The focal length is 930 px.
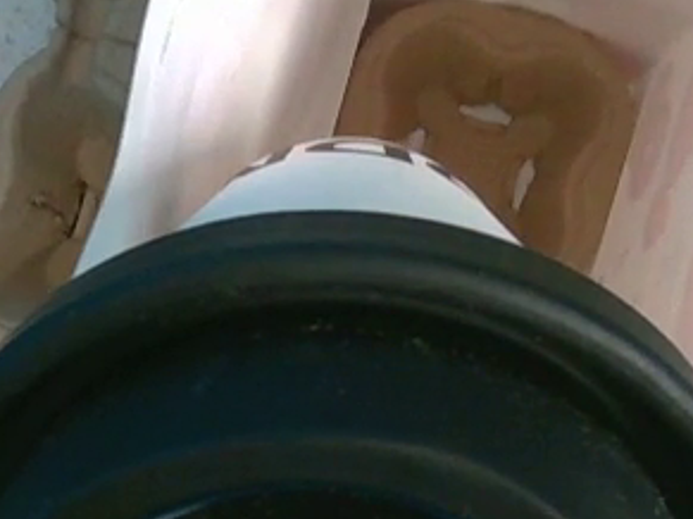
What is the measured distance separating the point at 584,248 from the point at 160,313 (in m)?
0.291

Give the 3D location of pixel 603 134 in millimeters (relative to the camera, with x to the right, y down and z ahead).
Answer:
(94, -45, 351)

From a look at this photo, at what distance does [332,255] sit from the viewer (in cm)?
7.4

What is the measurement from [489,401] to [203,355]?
0.023m

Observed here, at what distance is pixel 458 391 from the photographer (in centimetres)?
7.0

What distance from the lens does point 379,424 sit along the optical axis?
0.212ft

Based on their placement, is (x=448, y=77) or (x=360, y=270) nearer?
(x=360, y=270)

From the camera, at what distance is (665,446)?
0.081m

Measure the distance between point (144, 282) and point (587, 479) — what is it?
0.038 m

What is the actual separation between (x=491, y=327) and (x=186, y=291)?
0.082 ft

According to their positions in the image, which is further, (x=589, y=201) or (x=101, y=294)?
(x=589, y=201)

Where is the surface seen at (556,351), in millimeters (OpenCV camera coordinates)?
(17, 8, 78)

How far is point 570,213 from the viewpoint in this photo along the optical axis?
1.144 ft

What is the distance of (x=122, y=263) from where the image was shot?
0.078 meters

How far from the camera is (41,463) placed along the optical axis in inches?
2.78

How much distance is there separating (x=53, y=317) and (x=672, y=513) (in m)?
0.058

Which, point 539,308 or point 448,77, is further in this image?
point 448,77

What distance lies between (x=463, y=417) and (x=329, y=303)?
0.015m

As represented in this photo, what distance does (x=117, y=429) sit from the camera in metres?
0.068

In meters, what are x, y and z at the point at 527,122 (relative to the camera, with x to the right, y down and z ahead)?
(0.071, -0.053, 0.377)

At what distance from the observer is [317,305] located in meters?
0.075
